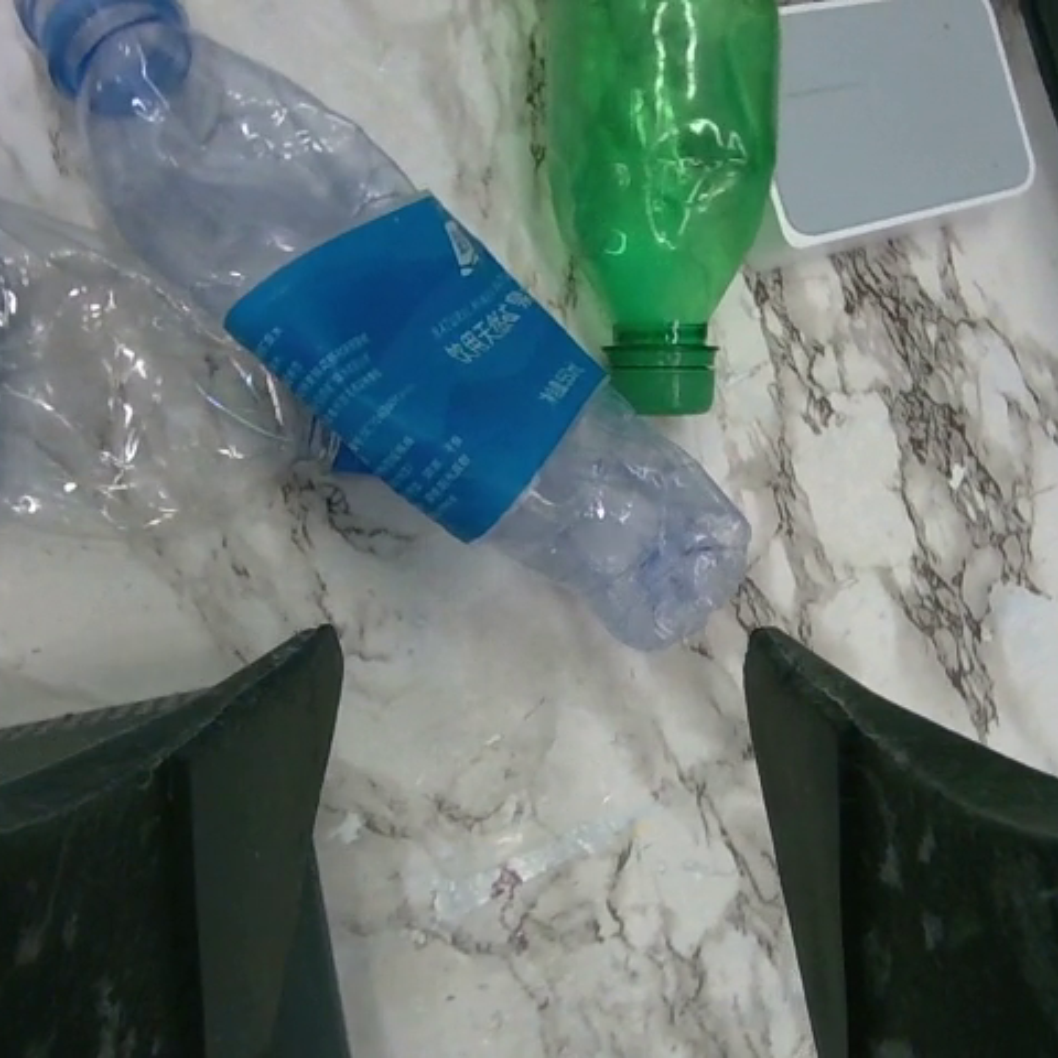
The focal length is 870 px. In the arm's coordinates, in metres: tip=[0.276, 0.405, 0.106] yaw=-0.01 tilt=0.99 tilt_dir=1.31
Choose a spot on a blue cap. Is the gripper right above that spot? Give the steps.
Blue cap: at (69, 49)
Going straight down, the gripper lands at: (438, 633)
Error right in the image ≈ -0.086 m
Error up in the image ≈ 0.126 m
Image right, in the arm's axes = (cos(yaw), sin(yaw)) = (cos(-0.01), sin(-0.01)) = (1.000, -0.010)
Image up, in the arm's axes = (-sin(yaw), cos(yaw)) = (0.010, 1.000)
Move = error right × image right + error up × image up = -0.086 × (1.000, -0.010) + 0.126 × (0.010, 1.000) = (-0.085, 0.127) m
Target = tip + move = (0.276, 0.405) + (-0.085, 0.127) = (0.191, 0.532) m
Length of the move = √((-0.085)² + 0.127²) = 0.153 m
Lined up (within 0.02 m)? 0.153 ≥ 0.02, so no
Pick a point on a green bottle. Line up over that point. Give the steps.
Green bottle: at (662, 87)
Going straight down, the gripper lands at: (438, 633)
Error right in the image ≈ 0.042 m
Error up in the image ≈ 0.128 m
Image right, in the arm's axes = (cos(yaw), sin(yaw)) = (cos(-0.01), sin(-0.01)) = (1.000, -0.010)
Image up, in the arm's axes = (-sin(yaw), cos(yaw)) = (0.010, 1.000)
Move = error right × image right + error up × image up = 0.042 × (1.000, -0.010) + 0.128 × (0.010, 1.000) = (0.043, 0.128) m
Target = tip + move = (0.276, 0.405) + (0.043, 0.128) = (0.319, 0.533) m
Length of the move = √(0.043² + 0.128²) = 0.135 m
Already lined up (within 0.02 m)? 0.135 ≥ 0.02, so no
